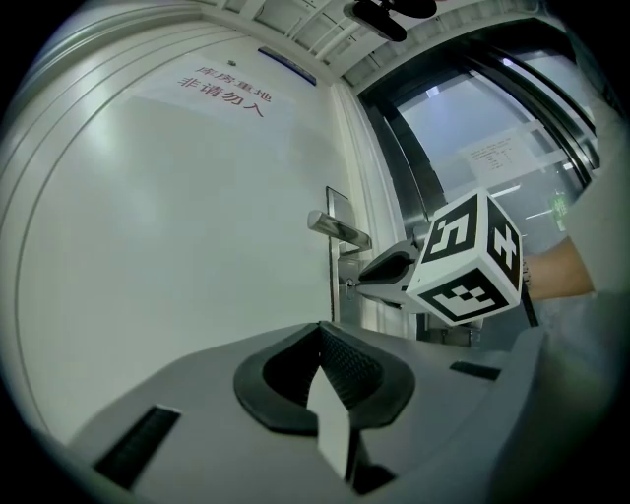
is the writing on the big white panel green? no, the writing on it is red.
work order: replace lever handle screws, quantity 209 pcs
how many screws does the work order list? the work order lists 209 pcs.
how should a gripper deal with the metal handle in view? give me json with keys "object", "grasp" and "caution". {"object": "metal lever handle", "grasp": "close the jaws around the lever, away from the pivot end", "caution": "turn it gently and don't force it if it resists"}
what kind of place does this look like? it looks like an indoor spot in a building, right by a white door with glass panels off to the right.
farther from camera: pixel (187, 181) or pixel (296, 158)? Pixel (296, 158), by depth.
